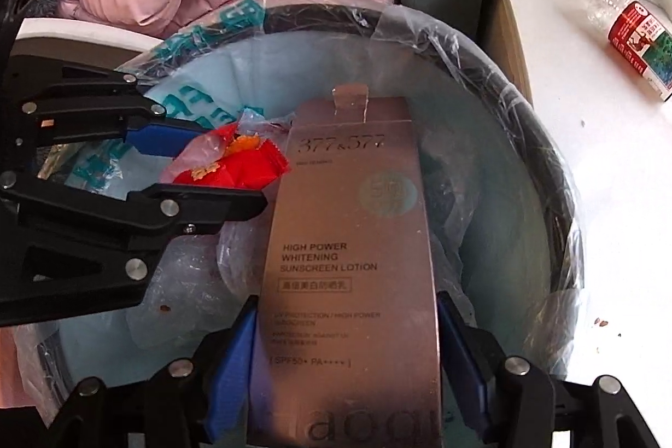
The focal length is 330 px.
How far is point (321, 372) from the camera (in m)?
0.090
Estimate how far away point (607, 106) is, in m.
0.212
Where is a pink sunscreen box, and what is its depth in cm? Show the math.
Location: (351, 275)
Opposite edges: (264, 271), (433, 267)
Apparent size = sqrt((433 - 264)^2 + (271 - 267)^2) = 169 px
Real size ≈ 5.7 cm
Depth = focal length * real size / apparent size = 330 * 5.7 / 169 = 11.1 cm
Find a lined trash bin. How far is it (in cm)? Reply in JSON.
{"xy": [559, 198], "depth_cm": 9.7}
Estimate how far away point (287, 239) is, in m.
0.119
